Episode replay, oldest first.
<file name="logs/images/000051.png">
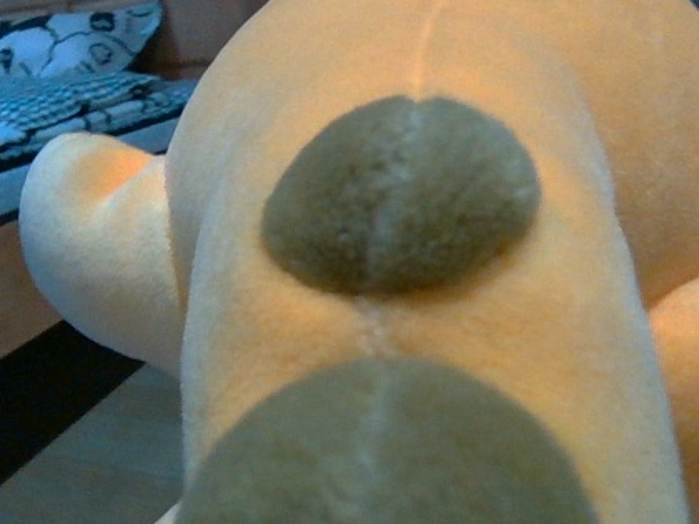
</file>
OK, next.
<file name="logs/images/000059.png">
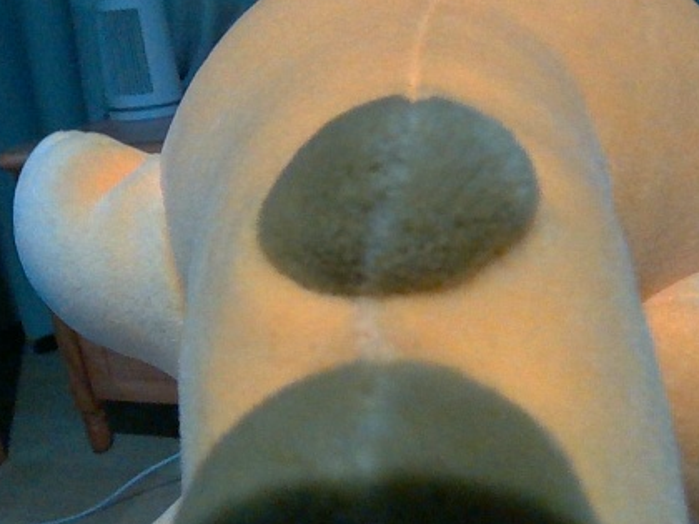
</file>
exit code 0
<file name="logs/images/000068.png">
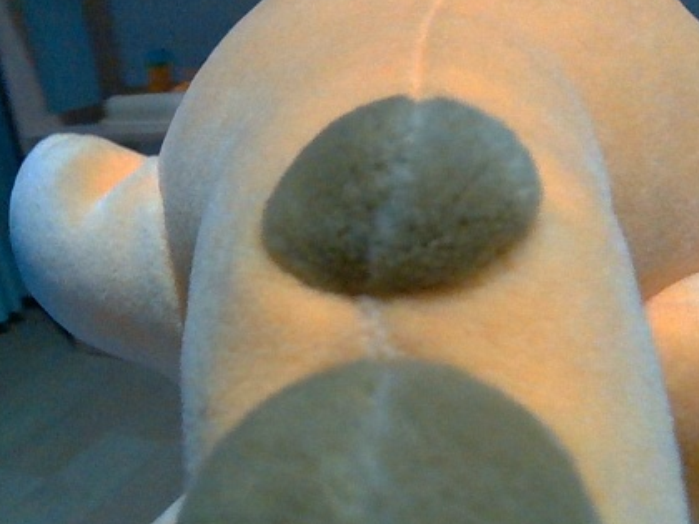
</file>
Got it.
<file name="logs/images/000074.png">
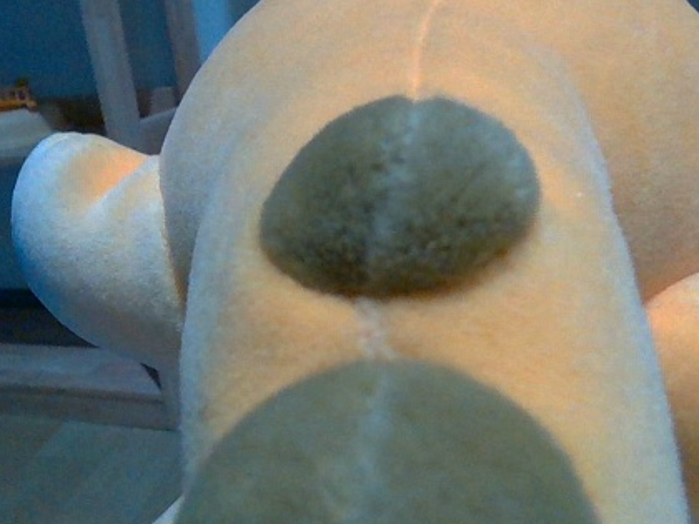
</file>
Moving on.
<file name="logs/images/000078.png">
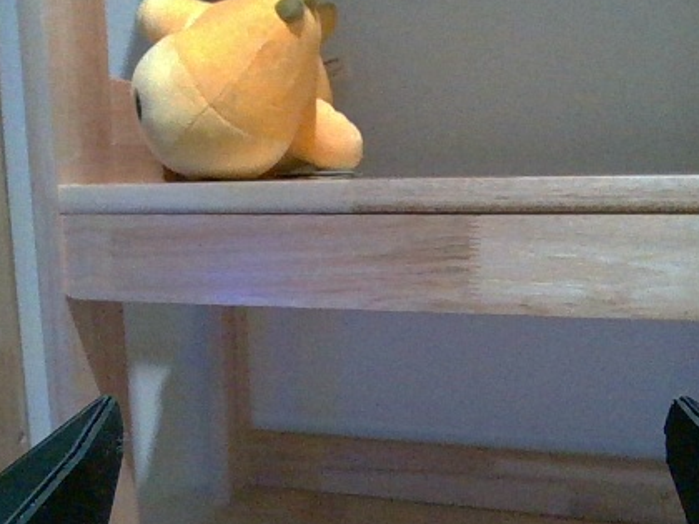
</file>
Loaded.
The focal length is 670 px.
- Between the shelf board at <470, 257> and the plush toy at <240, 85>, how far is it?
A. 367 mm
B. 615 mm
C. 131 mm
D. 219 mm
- C. 131 mm
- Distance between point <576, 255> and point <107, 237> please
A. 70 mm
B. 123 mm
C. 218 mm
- C. 218 mm
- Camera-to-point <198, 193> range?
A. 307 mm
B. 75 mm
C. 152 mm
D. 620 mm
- A. 307 mm
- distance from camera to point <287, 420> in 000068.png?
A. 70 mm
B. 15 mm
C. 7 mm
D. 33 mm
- A. 70 mm
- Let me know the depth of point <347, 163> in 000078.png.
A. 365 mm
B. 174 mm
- A. 365 mm
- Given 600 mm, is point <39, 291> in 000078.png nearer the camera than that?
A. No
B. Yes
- B. Yes
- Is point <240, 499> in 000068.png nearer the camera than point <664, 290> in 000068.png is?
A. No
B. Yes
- B. Yes
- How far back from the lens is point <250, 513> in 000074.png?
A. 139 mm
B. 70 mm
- B. 70 mm
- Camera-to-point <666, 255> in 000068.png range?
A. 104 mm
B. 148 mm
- A. 104 mm
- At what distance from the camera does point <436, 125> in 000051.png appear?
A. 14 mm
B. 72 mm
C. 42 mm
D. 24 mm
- B. 72 mm
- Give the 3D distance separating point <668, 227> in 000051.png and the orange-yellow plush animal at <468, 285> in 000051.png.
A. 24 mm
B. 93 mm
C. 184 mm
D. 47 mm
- D. 47 mm
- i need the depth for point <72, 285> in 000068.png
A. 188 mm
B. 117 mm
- B. 117 mm
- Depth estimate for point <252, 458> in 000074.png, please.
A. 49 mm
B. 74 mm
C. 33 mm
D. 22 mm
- B. 74 mm
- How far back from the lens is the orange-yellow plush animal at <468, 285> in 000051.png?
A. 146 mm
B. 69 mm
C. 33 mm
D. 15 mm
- B. 69 mm
